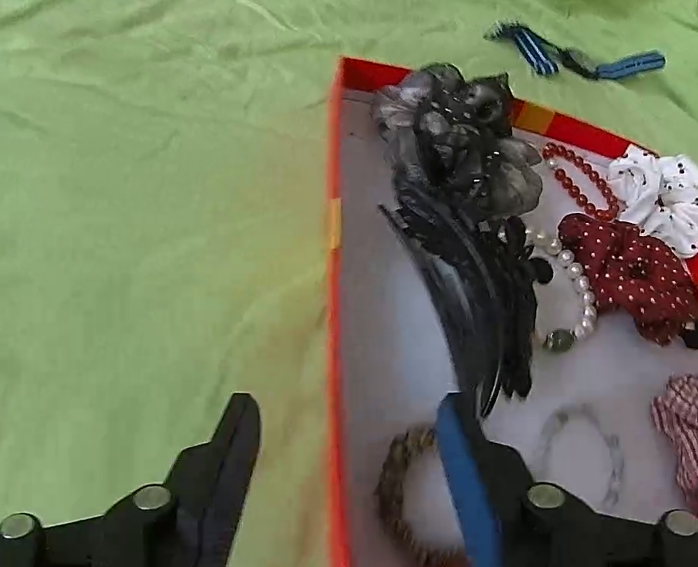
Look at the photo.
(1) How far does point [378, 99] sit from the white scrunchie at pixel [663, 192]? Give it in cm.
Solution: 20.5
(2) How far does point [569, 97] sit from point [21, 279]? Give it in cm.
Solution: 41.6
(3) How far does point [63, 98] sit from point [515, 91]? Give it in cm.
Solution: 31.9
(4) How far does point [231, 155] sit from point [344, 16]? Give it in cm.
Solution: 18.3
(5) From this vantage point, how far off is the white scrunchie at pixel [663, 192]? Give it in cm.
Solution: 27.1
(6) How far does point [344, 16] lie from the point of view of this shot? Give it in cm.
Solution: 33.2
